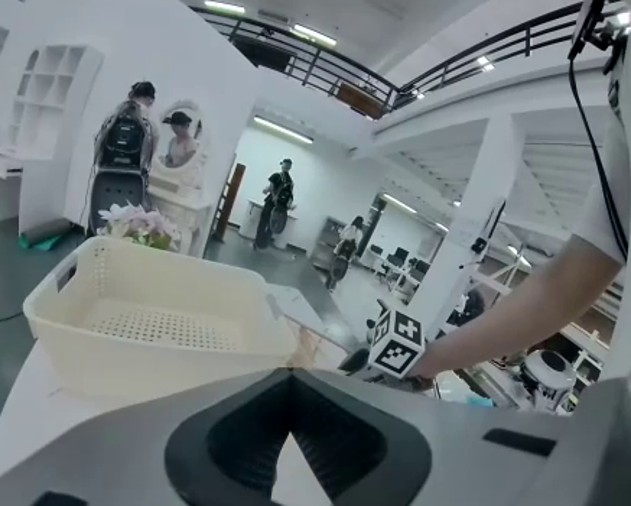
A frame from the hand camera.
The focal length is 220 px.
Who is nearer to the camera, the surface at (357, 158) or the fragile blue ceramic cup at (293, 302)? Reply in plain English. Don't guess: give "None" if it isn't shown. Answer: None
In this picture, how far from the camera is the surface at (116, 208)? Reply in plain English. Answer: Somewhere near 13.8 inches.
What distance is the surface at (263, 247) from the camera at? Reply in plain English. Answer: Looks like 150.2 inches.
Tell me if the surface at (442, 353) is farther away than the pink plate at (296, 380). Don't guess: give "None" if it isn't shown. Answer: None
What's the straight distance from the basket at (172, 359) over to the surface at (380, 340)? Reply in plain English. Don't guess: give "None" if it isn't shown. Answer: ~11.8 inches
